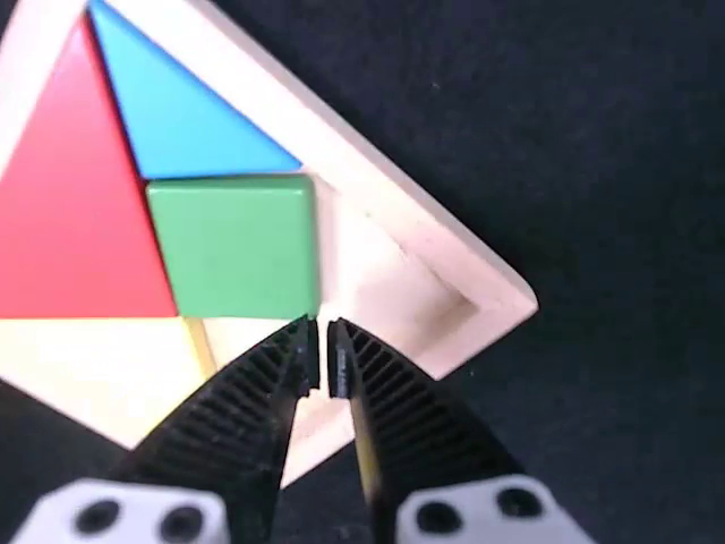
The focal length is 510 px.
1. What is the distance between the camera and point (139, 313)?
about 0.140 m
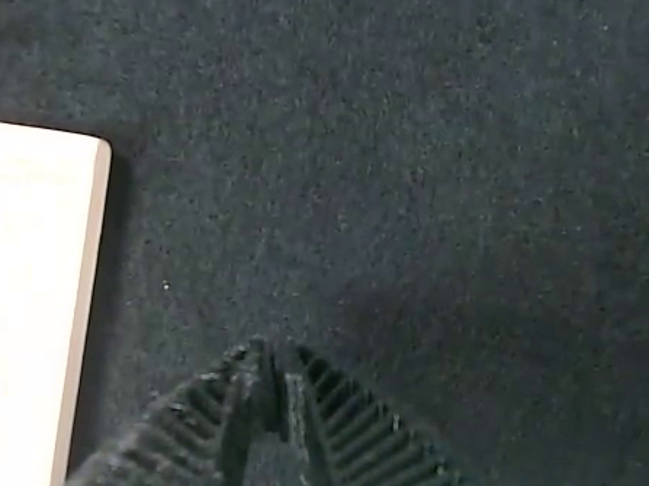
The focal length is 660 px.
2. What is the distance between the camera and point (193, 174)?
about 0.149 m
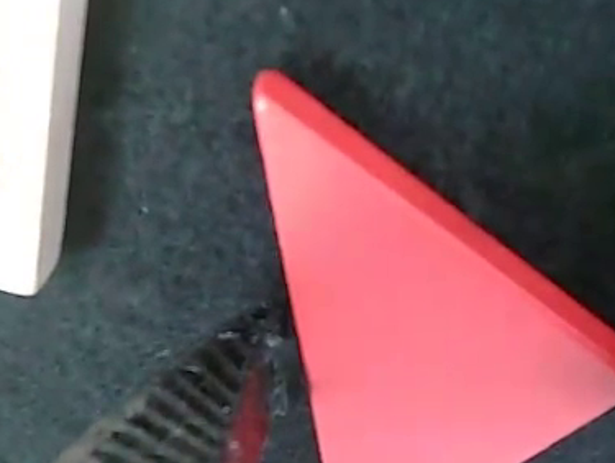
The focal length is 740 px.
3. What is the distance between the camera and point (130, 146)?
about 0.102 m
